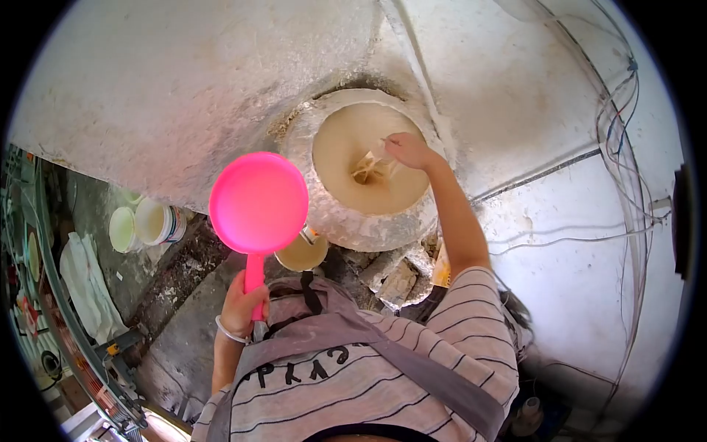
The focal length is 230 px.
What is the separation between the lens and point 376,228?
585mm

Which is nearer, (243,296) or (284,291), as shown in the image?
(243,296)

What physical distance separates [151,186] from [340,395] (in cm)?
49.6

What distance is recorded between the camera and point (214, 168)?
1.697ft

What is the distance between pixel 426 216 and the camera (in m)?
0.624

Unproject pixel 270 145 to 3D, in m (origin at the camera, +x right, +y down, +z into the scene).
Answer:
(-0.243, -0.251, 0.685)

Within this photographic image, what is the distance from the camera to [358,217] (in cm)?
57.1

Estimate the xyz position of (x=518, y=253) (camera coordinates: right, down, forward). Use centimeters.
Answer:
(70.5, 12.3, 72.0)

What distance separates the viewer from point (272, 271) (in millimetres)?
1281

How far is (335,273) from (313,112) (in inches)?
38.95

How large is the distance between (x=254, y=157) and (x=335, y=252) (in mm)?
1036

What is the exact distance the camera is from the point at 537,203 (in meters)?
0.508

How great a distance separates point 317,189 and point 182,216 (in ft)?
3.410

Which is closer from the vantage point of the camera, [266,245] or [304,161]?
[266,245]

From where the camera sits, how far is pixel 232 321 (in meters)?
0.292

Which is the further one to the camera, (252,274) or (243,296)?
(252,274)

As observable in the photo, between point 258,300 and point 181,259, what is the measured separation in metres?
1.348

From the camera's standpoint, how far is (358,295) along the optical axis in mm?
1349

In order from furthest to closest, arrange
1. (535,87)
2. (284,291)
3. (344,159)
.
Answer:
(344,159) → (284,291) → (535,87)

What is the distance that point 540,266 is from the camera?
24.57 inches

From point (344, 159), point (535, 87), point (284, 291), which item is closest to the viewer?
point (535, 87)

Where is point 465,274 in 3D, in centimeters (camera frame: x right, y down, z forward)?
(18.4, 7.9, 30.7)

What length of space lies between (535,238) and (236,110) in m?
0.976
